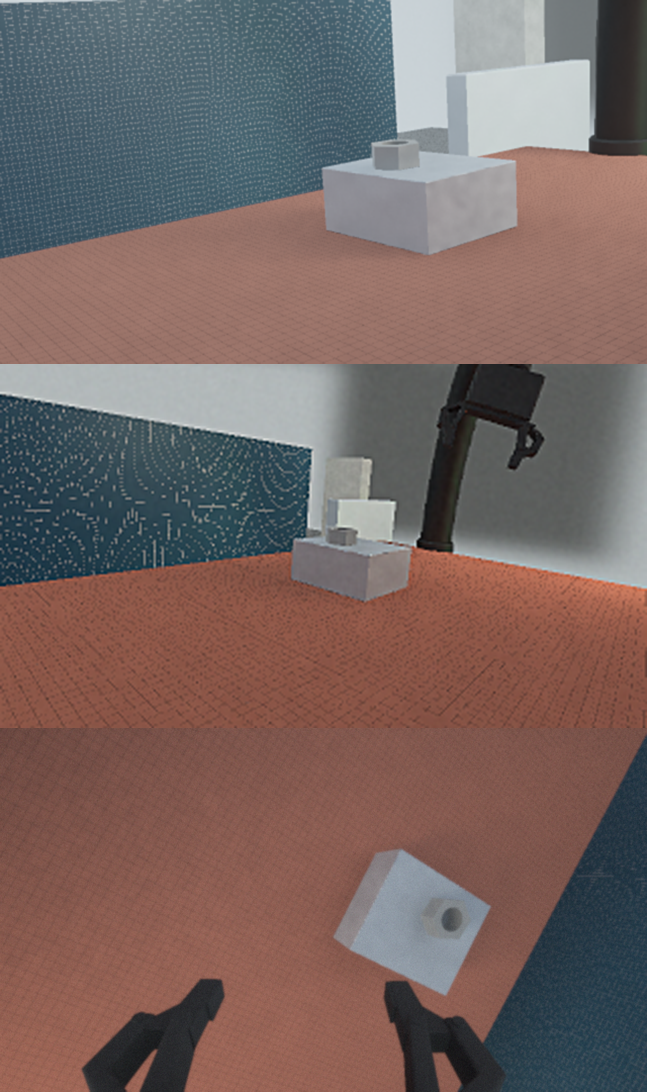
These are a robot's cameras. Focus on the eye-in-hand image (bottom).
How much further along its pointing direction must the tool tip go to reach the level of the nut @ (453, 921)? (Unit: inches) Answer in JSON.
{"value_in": 6.2}
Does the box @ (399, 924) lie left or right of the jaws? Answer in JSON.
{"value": "right"}
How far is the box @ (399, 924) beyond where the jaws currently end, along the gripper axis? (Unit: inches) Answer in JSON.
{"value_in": 5.9}
